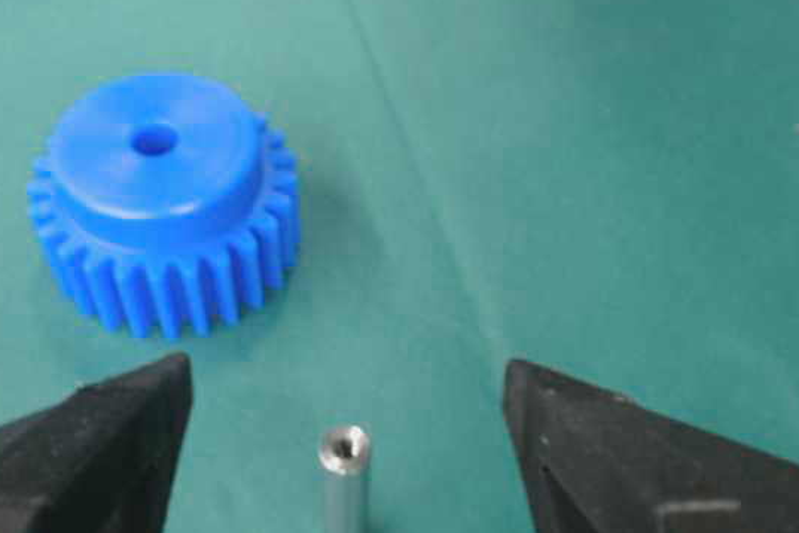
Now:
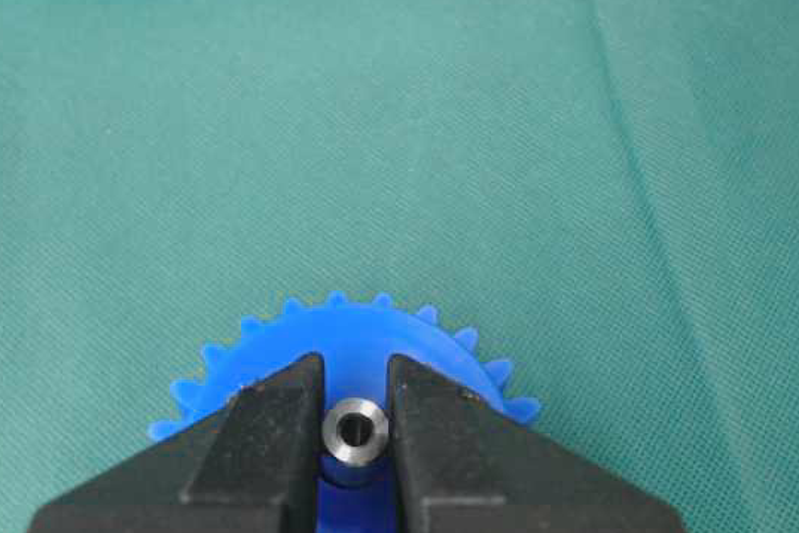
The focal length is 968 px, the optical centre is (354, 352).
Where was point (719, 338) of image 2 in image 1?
[421, 126]
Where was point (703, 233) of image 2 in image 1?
[411, 72]
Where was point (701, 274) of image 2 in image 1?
[410, 94]
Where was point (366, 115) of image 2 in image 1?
[184, 26]
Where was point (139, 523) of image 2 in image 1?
on the gripper
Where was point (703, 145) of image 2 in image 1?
[412, 26]
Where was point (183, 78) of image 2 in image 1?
[57, 15]
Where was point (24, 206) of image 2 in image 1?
out of view
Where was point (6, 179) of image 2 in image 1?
out of view
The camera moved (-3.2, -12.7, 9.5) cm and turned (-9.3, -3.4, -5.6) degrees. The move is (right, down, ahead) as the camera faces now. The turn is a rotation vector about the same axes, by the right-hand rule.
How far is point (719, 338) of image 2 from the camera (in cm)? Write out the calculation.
Match in image 1: (421, 126)
Lens distortion: small
With the camera's turn undone = (421, 126) rotated by (9.3, 3.4, 5.6) degrees = (515, -39)
Shift in y = -39 - 338 = -377 px
Pixels from centre = -39 - 352 = -391 px
Depth = (focal length * move down - pixels from centre * move ahead) / shift = (968 * (-12.7) - (-391) * 9.5) / (-377) = (-12293.6 - (-3714.5)) / (-377) = -8579.1 / (-377) = 22.8 cm
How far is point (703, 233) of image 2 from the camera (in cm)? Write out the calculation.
Match in image 1: (411, 72)
Lens distortion: small
With the camera's turn undone = (411, 72) rotated by (9.3, 3.4, 5.6) degrees = (511, -100)
Shift in y = -100 - 233 = -333 px
Pixels from centre = -100 - 352 = -452 px
Depth = (focal length * move down - pixels from centre * move ahead) / shift = (968 * (-12.7) - (-452) * 9.5) / (-333) = (-12293.6 - (-4294)) / (-333) = -7999.6 / (-333) = 24.0 cm
